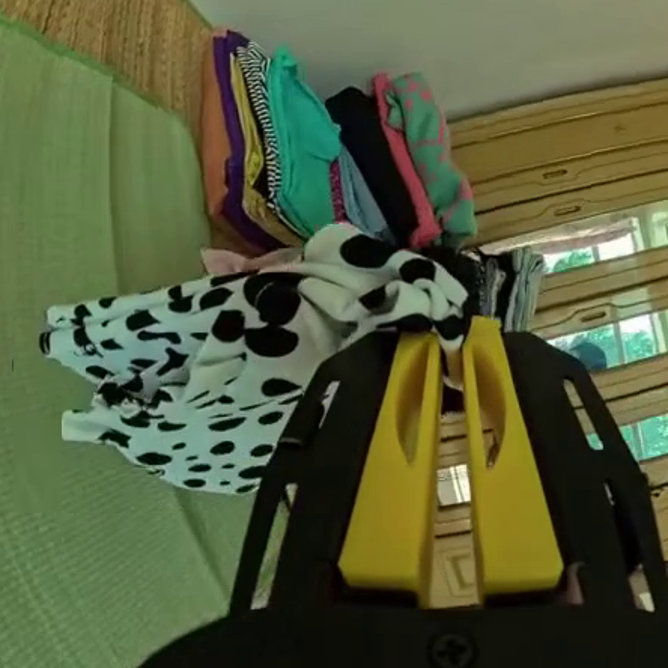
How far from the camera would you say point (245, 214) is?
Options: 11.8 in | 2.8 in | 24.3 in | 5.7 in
24.3 in
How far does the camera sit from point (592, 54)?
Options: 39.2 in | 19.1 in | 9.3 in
39.2 in
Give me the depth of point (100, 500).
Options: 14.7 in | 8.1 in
14.7 in
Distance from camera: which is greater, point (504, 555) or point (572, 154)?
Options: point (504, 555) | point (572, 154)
point (572, 154)
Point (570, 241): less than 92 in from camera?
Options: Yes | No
Yes
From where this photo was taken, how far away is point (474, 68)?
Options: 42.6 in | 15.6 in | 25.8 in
42.6 in
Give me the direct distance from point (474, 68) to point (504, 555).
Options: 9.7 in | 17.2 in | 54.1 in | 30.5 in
54.1 in
